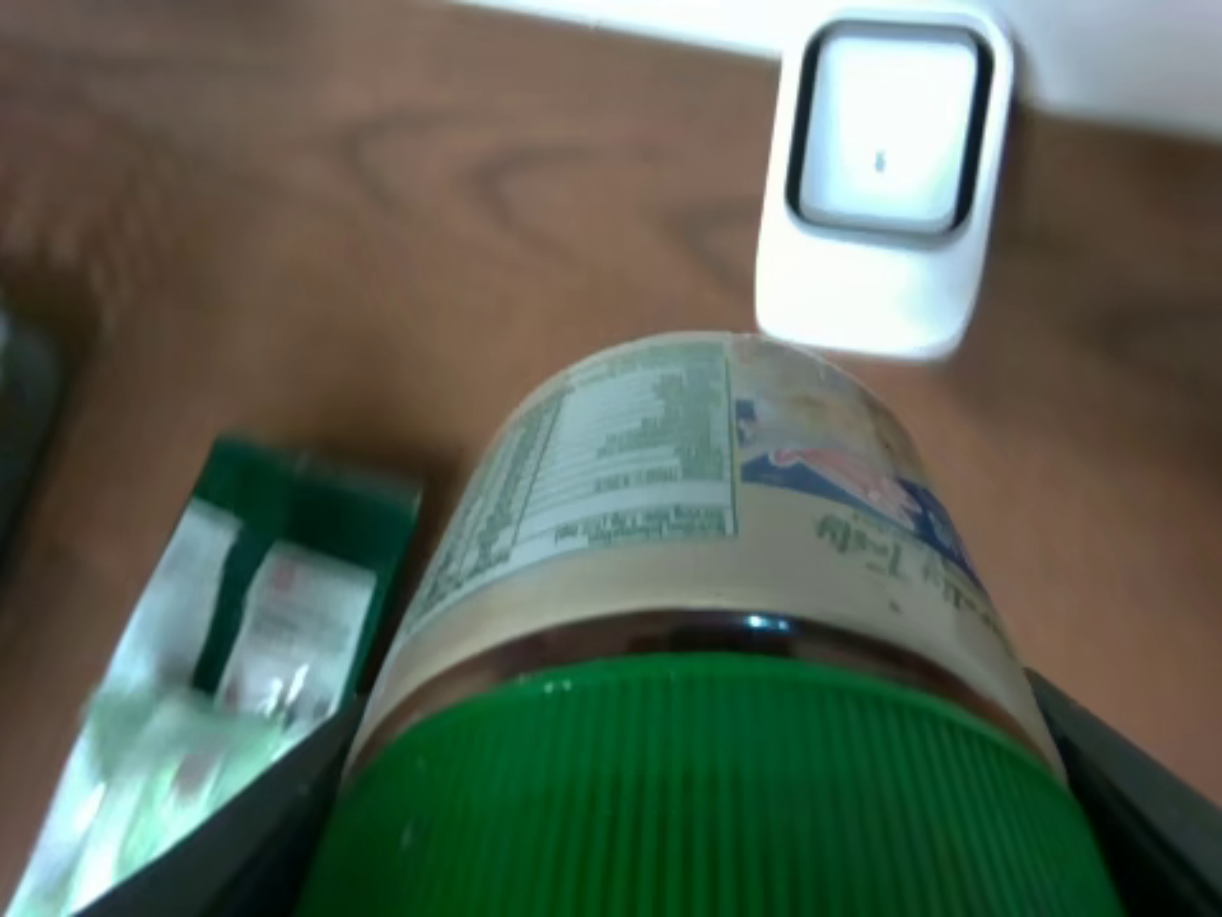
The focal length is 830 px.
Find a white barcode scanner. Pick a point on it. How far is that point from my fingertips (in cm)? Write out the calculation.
Where the fingertips would meet: at (673, 758), depth ≈ 9.5 cm
White barcode scanner: at (899, 72), depth ≈ 31.5 cm
Forward = object depth − fingertip depth = 31.5 − 9.5 = 22.0 cm
Right of the fingertips ≈ 8.6 cm
Down from the fingertips ≈ -18.1 cm
Distance = √(forward² + right² + down²) = √(22.0² + 8.6² + (-18.1)²) = 29.8 cm
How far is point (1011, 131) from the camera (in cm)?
39.4
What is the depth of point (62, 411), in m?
0.434
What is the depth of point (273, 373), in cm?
42.1
